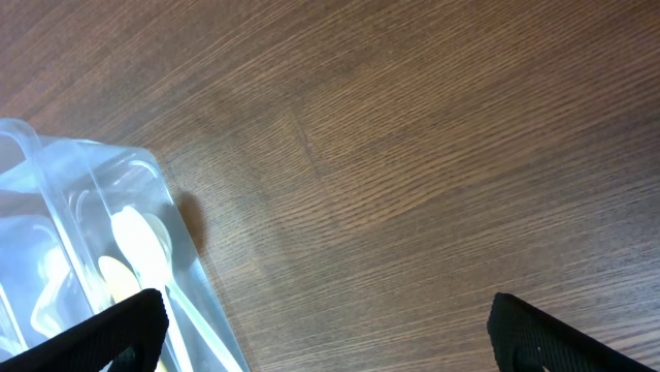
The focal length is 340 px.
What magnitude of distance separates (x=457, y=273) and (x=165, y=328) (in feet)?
0.593

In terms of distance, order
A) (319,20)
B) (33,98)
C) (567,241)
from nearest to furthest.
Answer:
(567,241) → (319,20) → (33,98)

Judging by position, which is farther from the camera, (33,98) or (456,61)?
(33,98)

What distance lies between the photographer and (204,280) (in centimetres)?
26.8

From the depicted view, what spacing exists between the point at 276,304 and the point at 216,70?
0.183 m

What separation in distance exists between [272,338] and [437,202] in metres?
0.161

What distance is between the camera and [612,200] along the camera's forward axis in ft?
0.633

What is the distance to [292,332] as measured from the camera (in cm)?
25.3

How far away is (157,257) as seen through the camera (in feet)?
0.835

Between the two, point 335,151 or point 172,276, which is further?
point 172,276

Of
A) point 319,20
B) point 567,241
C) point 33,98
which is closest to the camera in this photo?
point 567,241

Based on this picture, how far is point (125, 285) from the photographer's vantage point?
0.884 ft

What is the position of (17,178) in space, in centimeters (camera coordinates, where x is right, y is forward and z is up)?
(-22.6, 24.1, 0.5)

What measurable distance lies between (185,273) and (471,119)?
238 mm

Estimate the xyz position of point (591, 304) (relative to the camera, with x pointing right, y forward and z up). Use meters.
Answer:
(0.159, 0.199, -0.072)

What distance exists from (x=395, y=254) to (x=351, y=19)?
0.530 ft

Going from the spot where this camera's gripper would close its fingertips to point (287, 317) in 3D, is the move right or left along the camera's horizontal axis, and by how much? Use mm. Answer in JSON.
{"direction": "left", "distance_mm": 30}

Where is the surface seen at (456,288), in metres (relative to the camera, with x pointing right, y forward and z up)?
(0.085, 0.219, -0.068)

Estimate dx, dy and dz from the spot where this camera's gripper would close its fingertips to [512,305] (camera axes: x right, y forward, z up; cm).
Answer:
(4.7, -1.0, 0.4)

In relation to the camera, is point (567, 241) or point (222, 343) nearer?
point (567, 241)

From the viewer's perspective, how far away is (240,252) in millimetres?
259

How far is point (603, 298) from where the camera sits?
0.648 feet

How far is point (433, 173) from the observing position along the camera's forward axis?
0.714ft

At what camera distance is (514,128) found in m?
0.203

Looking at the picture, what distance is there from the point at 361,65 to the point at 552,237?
16.1cm

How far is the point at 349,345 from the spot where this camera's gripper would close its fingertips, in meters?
0.169

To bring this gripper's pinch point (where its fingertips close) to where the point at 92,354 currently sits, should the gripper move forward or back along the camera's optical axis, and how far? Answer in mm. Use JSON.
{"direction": "back", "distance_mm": 28}
